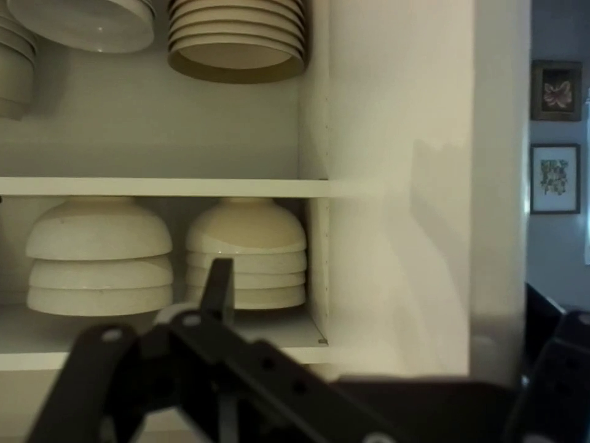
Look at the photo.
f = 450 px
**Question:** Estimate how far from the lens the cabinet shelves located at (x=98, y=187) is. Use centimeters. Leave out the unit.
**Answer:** 50.0

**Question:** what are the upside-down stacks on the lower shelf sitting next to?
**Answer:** each other, side by side

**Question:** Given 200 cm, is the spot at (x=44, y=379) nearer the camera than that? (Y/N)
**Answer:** Y.

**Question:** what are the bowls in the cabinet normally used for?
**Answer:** holding or serving food

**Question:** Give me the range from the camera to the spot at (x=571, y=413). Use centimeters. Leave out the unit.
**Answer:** 7.9

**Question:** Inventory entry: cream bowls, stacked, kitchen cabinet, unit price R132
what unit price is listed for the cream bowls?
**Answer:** R132

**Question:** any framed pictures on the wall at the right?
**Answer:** Yes, there are framed pictures on that wall.

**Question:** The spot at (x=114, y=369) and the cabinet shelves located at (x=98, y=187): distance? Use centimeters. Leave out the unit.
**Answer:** 45.2

